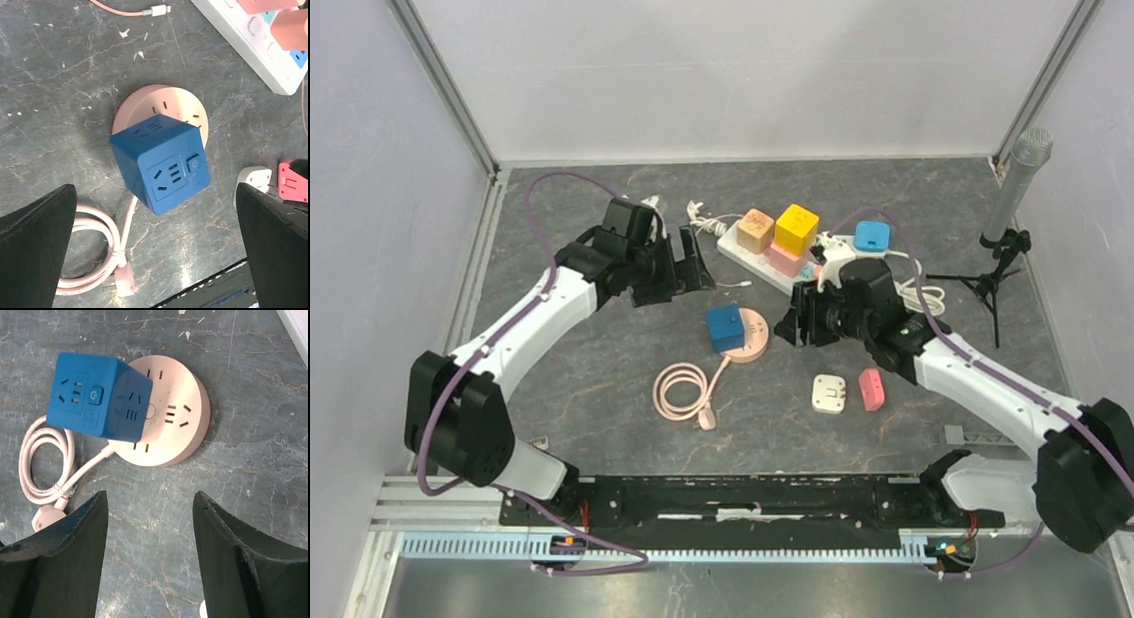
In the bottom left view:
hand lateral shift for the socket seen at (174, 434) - 0.8 inches to the right.
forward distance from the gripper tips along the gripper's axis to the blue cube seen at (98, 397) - 3.3 inches.
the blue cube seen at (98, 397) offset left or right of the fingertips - 1.5 inches to the left.
